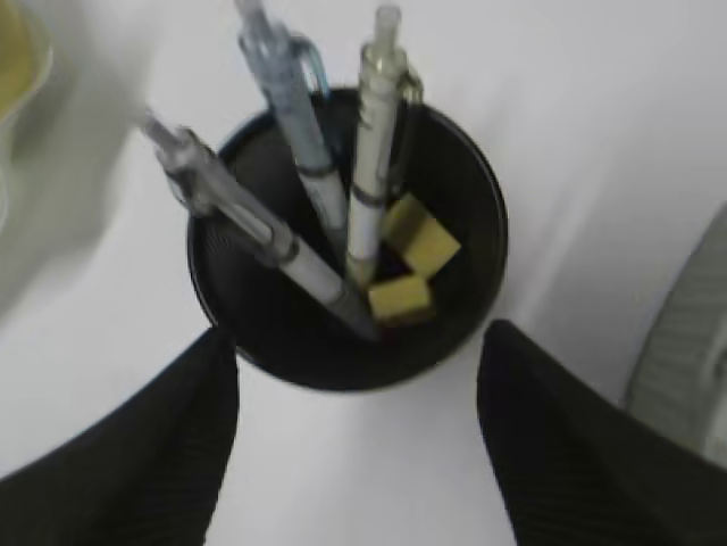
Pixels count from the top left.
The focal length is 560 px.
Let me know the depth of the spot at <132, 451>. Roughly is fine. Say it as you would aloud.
seven centimetres

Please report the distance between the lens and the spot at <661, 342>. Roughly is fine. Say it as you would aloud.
twenty-one centimetres

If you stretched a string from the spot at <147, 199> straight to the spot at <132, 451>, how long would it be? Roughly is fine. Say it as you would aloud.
eighteen centimetres

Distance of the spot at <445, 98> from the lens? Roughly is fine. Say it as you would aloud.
twenty-four centimetres

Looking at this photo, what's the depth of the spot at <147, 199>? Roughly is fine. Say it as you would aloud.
twenty-four centimetres

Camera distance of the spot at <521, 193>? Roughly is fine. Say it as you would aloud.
twenty-three centimetres

